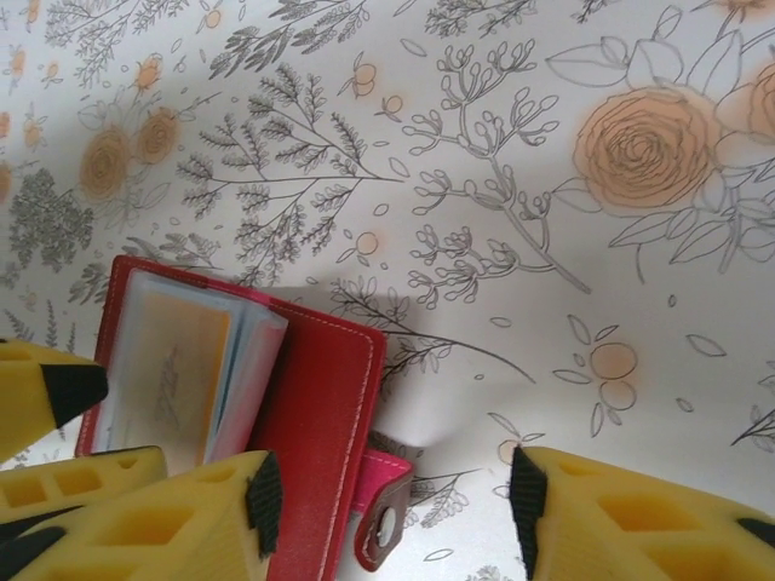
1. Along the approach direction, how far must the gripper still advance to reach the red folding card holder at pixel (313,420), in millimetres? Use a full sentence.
Measured along the approach axis, the fingertips are short of the red folding card holder at pixel (313,420) by 62 millimetres.
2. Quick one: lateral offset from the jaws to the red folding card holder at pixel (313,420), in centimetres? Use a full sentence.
The lateral move that lines the hand up with the red folding card holder at pixel (313,420) is 3 centimetres left.
